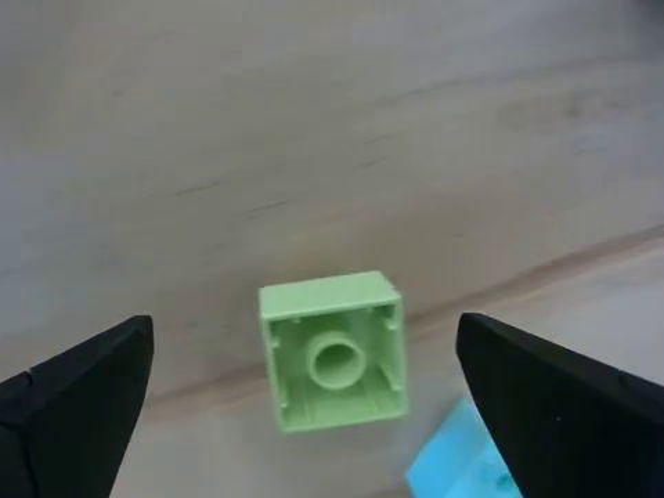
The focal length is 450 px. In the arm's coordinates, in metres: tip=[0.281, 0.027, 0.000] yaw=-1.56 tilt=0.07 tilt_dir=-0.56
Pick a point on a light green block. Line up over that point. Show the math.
Light green block: at (329, 317)
Going straight down, the gripper lands at: (309, 331)
Error right in the picture ≈ 0.004 m
Error up in the picture ≈ 0.006 m
Picture right, in the arm's axes = (cos(yaw), sin(yaw)) = (cos(-1.56), sin(-1.56)) = (0.011, -1.000)
Picture up, in the arm's axes = (-sin(yaw), cos(yaw)) = (1.000, 0.011)
Move = error right * picture right + error up * picture up = 0.004 * (0.011, -1.000) + 0.006 * (1.000, 0.011) = (0.006, -0.004) m
Goal = tip + move = (0.281, 0.027) + (0.006, -0.004) = (0.287, 0.023) m
Length of the move = sqrt(0.006^2 + (-0.004)^2) = 0.007 m
Lined up to begin with (within 0.02 m)? 0.007 < 0.02, so yes
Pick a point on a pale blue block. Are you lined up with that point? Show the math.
Pale blue block: at (459, 468)
Going straight down, the gripper lands at: (309, 331)
Error right in the picture ≈ 0.042 m
Error up in the picture ≈ -0.040 m
Picture right, in the arm's axes = (cos(yaw), sin(yaw)) = (cos(-1.56), sin(-1.56)) = (0.011, -1.000)
Picture up, in the arm's axes = (-sin(yaw), cos(yaw)) = (1.000, 0.011)
Move = error right * picture right + error up * picture up = 0.042 * (0.011, -1.000) + (-0.040) * (1.000, 0.011) = (-0.040, -0.042) m
Goal = tip + move = (0.281, 0.027) + (-0.040, -0.042) = (0.241, -0.015) m
Length of the move = sqrt((-0.040)^2 + (-0.042)^2) = 0.058 m
Lined up (within 0.02 m)? 0.058 >= 0.02, so no
